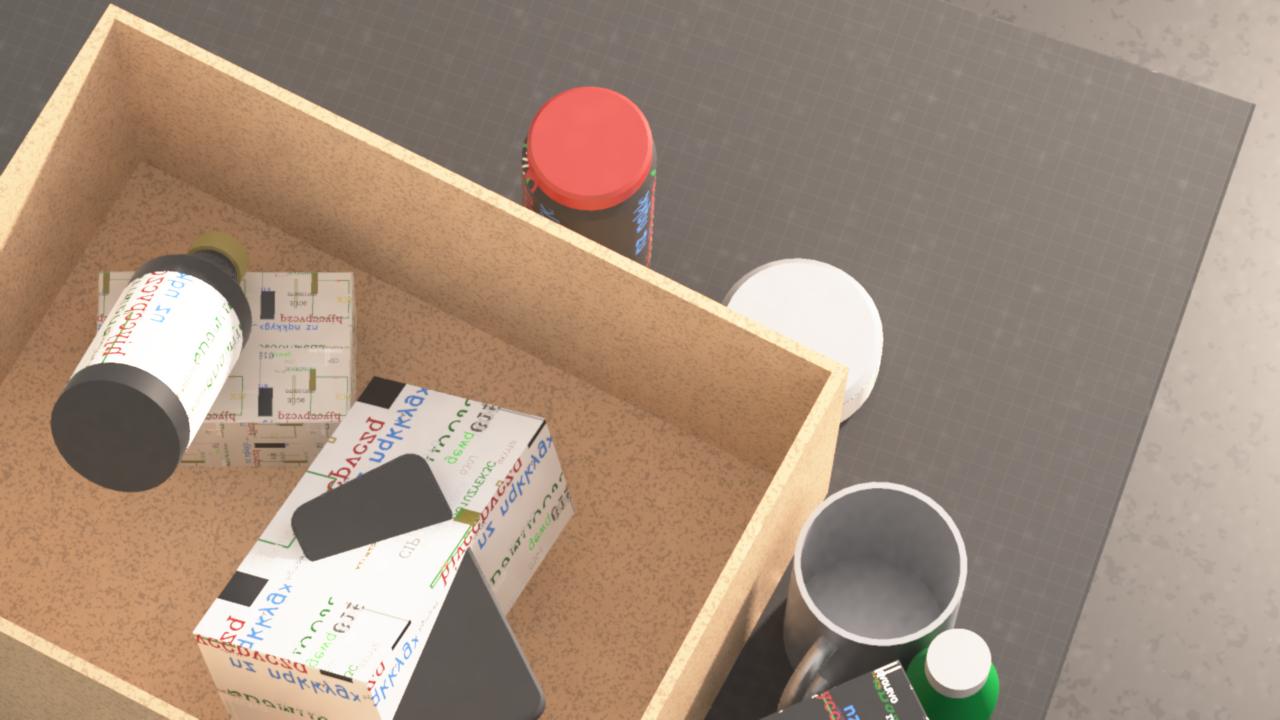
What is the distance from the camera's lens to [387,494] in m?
2.26

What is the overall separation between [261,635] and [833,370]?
11.66 inches

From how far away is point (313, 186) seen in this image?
2349mm

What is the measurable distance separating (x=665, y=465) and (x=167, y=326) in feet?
0.94

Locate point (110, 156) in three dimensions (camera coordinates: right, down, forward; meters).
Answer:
(-0.267, -0.102, 2.385)

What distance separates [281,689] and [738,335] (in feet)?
0.90

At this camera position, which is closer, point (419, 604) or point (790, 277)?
point (419, 604)

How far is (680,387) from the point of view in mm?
2340

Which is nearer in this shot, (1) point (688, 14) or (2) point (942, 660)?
(2) point (942, 660)

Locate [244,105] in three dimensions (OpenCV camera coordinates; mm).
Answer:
(-192, -124, 2300)

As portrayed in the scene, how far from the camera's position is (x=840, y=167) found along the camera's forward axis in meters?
2.45

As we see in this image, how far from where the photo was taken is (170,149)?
2404 millimetres

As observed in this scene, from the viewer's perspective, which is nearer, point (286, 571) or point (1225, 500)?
point (286, 571)

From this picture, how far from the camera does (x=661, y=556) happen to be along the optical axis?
2.37 m

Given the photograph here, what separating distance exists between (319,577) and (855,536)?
0.28 metres

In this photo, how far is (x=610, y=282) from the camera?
226.5 cm

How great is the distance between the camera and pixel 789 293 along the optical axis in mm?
2386

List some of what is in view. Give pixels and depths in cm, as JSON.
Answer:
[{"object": "jar", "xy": [593, 169], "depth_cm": 228.4}, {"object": "mug", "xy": [869, 585], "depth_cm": 236.2}]
